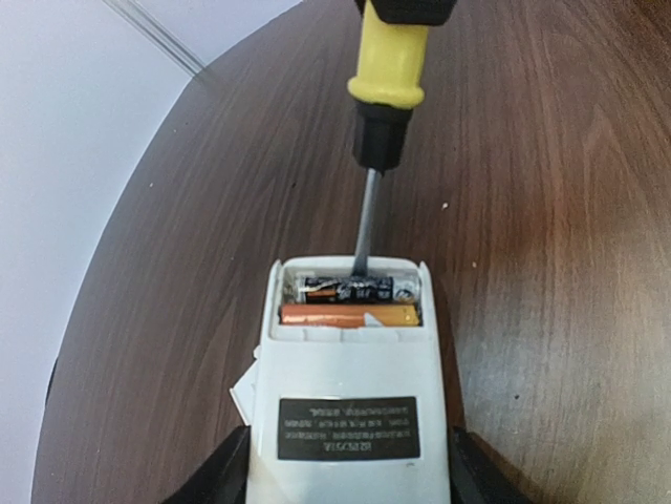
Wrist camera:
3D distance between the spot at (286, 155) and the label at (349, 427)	19 centimetres
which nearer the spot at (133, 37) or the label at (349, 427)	the label at (349, 427)
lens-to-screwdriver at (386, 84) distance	7 centimetres
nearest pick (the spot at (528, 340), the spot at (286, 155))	the spot at (528, 340)
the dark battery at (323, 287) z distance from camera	12 centimetres
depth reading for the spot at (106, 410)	24 centimetres
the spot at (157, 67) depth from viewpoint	58 centimetres
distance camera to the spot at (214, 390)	17 centimetres
